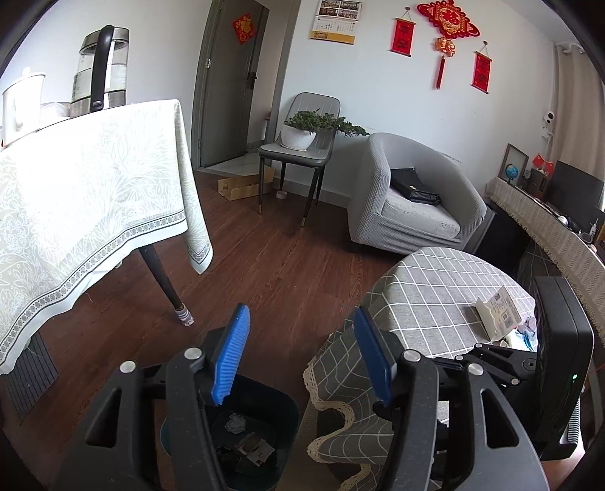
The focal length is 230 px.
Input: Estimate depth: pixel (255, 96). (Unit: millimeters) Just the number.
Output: 2294
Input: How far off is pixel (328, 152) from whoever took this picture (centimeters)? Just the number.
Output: 141.5
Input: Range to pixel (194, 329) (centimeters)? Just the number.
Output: 74.0
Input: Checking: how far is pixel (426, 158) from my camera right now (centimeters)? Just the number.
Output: 130.3
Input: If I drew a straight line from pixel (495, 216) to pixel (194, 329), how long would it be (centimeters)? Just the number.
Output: 185.1
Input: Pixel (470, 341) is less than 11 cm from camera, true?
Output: Nope.
